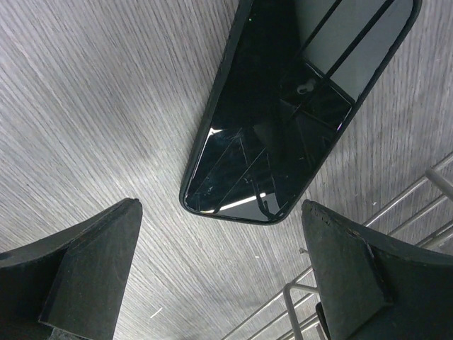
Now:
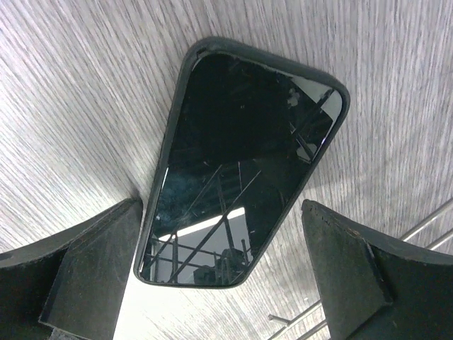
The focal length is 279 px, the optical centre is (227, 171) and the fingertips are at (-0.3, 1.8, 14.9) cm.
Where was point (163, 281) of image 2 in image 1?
[206, 212]
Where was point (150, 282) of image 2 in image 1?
[195, 212]
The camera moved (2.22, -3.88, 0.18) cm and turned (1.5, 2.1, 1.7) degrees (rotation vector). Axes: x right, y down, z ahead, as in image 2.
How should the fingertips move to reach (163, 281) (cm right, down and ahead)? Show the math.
In image 1: (206, 212)
Lens distortion: small
With the camera's turn undone = (206, 212) rotated by (-1.5, -2.1, -1.7) degrees = (197, 220)
Shift in y = 220 - 281 = -61 px
Pixels from centre = 220 - 171 = 49 px
Depth = (focal length · move down - pixels from centre · move ahead) / shift = (279 · (-3.88) - 49 · 0.18) / (-61) = (-1082.52 - 8.82) / (-61) = -1091.34 / (-61) = 17.9 cm
Right of the camera = (x - centre x) · depth / focal length = (163 - 227) · 17.9 / 279 = -4.1 cm
Down from the camera = (y - centre y) · depth / focal length = (281 - 171) · 17.9 / 279 = 7.1 cm
Offset = (right, down, depth) - fingertips = (-4.1, 7.1, 17.9) - (-0.3, 1.8, 14.9) = (-3.8, 5.3, 3.0) cm
Between the fingers? no
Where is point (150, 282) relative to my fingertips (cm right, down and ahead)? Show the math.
In image 1: (195, 212)
Lens distortion: small
With the camera's turn undone = (195, 212) rotated by (-1.5, -2.1, -1.7) degrees = (186, 221)
Shift in y = 221 - 282 = -61 px
Pixels from centre = 221 - 171 = 50 px
Depth = (focal length · move down - pixels from centre · move ahead) / shift = (279 · (-3.88) - 50 · 0.18) / (-61) = (-1082.52 - 9) / (-61) = -1091.52 / (-61) = 17.9 cm
Right of the camera = (x - centre x) · depth / focal length = (150 - 227) · 17.9 / 279 = -4.9 cm
Down from the camera = (y - centre y) · depth / focal length = (282 - 171) · 17.9 / 279 = 7.1 cm
Offset = (right, down, depth) - fingertips = (-4.9, 7.1, 17.9) - (-0.3, 1.8, 14.9) = (-4.6, 5.3, 3.0) cm
Between the fingers? no
